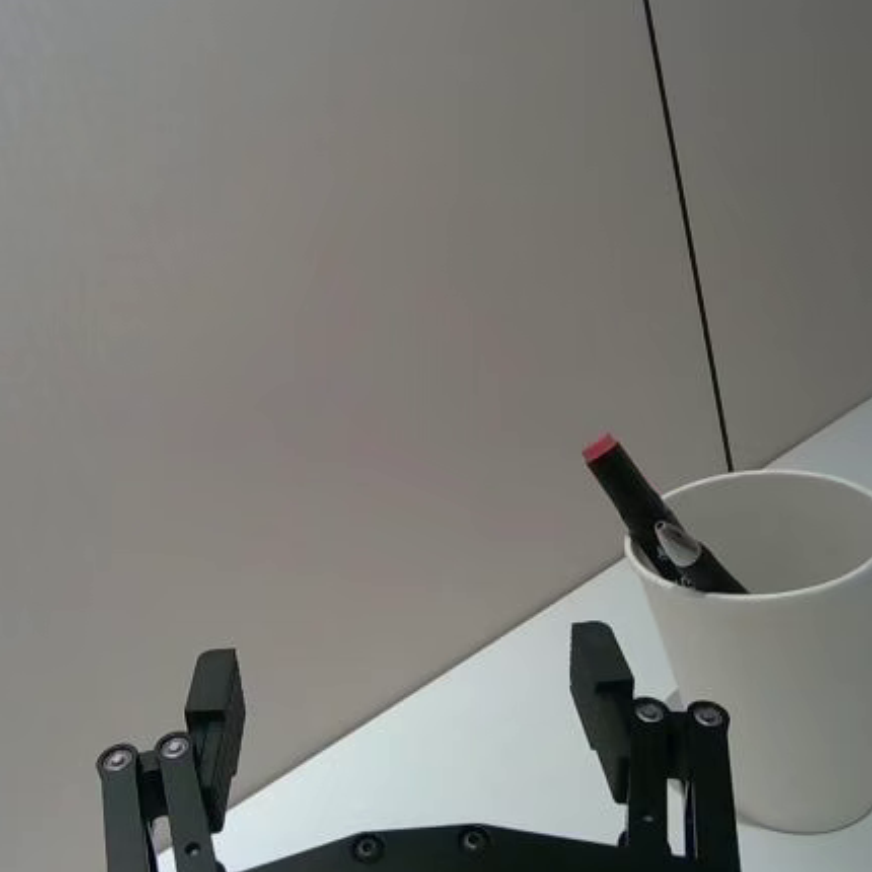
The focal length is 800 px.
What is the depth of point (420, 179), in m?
0.394
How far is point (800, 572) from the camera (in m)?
0.311
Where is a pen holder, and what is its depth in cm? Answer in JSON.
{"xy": [787, 654], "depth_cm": 25.3}
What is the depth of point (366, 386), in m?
0.393
